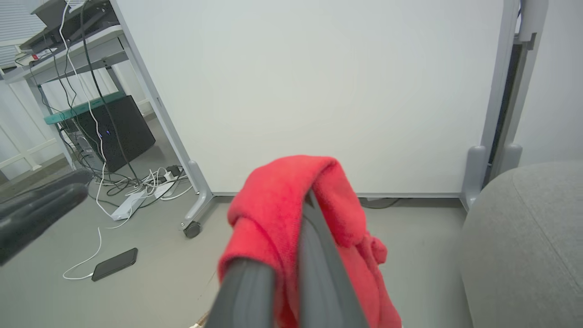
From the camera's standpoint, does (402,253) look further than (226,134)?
No

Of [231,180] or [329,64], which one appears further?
[231,180]

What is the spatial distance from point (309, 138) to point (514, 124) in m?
0.521

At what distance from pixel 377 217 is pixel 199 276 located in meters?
0.612

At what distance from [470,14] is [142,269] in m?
1.189

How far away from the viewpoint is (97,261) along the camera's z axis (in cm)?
87.3

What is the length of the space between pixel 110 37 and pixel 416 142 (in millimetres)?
1035

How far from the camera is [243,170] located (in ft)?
2.777

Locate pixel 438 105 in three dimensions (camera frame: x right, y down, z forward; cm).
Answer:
(37.0, -14.2, 54.5)

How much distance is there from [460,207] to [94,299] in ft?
4.106

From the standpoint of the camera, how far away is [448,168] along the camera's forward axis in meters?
0.626

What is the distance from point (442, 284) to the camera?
1.733 ft

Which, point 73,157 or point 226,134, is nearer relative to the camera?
point 226,134

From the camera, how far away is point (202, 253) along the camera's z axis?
0.784 metres

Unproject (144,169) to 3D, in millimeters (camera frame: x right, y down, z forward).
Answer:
(-1066, 56, 1624)

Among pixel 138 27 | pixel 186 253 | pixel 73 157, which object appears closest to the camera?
pixel 138 27

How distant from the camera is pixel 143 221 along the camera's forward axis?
1.039 m

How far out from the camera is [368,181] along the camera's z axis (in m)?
0.723

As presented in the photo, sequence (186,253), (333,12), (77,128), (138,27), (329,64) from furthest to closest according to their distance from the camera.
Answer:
(77,128), (186,253), (138,27), (329,64), (333,12)

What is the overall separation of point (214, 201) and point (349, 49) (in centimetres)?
84.5

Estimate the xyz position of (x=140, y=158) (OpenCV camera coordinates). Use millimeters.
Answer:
(-1260, -28, 1859)

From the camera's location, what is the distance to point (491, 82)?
1.603 feet

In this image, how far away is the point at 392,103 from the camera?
574 millimetres
